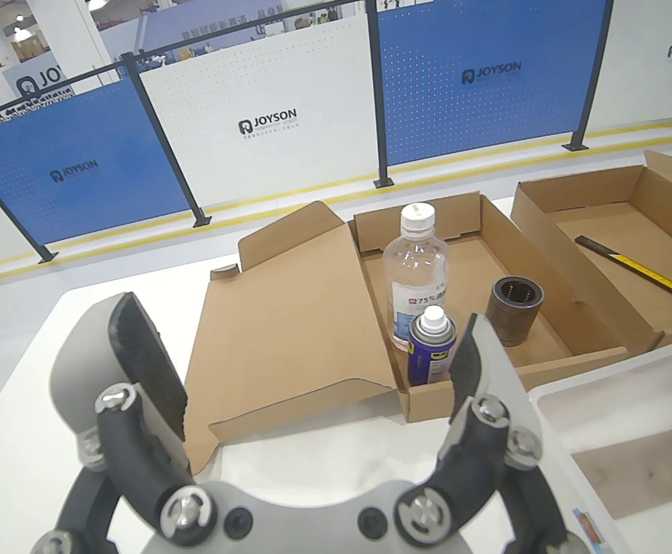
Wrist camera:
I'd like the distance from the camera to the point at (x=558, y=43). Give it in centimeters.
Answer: Approximately 207.8 centimeters
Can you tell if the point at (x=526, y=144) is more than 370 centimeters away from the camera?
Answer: No
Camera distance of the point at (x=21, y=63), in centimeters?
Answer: Approximately 196.8 centimeters
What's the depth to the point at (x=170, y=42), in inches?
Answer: Approximately 82.0 inches
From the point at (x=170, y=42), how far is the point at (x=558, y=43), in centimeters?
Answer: Approximately 251.1 centimeters
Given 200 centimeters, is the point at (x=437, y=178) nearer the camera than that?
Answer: No
